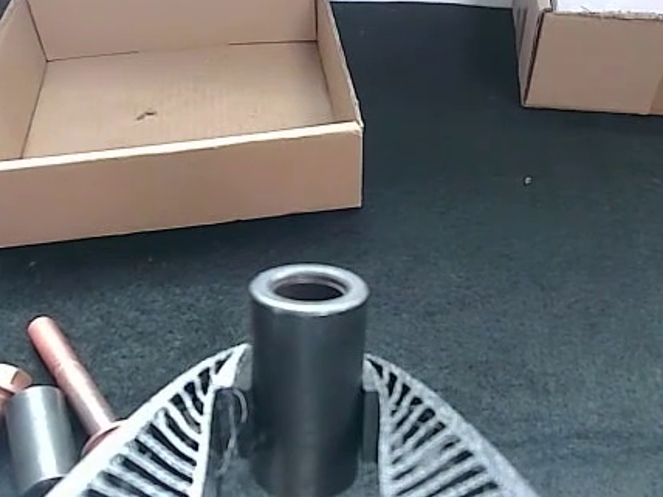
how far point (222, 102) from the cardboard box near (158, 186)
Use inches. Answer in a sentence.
Point (222, 102) and the cardboard box near (158, 186) are 3.9 inches apart.
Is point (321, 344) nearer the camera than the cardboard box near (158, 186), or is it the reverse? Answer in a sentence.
Checking point (321, 344) against the cardboard box near (158, 186), the one with less depth is point (321, 344).
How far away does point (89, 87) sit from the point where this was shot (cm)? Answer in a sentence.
Along the camera's viewing axis, point (89, 87) is 37.6 centimeters out.
